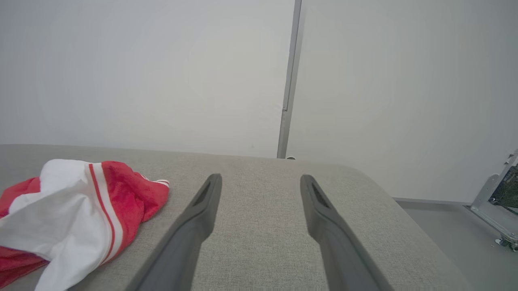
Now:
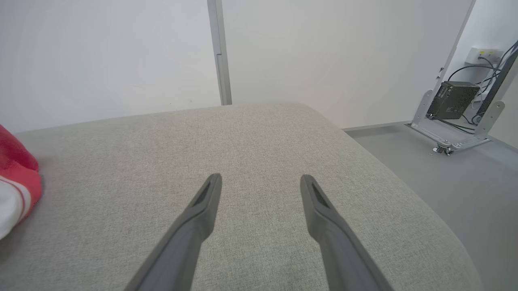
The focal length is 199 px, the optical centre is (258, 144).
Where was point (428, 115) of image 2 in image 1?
[490, 199]
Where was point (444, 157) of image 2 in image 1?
[508, 253]
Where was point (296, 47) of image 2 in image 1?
[357, 113]
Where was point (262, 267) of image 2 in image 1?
out of view
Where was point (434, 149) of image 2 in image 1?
[497, 241]
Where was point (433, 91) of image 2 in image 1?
[499, 176]
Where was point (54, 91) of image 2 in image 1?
[142, 117]
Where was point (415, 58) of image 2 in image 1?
[482, 140]
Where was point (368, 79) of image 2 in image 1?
[428, 152]
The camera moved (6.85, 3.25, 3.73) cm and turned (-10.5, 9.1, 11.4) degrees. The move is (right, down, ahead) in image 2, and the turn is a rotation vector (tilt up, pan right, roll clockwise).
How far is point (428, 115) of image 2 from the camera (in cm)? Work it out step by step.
In image 1: (490, 199)
Lens distortion: too large to triangulate
Depth ≈ 115.7 cm
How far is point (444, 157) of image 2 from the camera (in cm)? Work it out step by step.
In image 1: (508, 253)
Lens distortion: too large to triangulate
Depth ≈ 90.1 cm
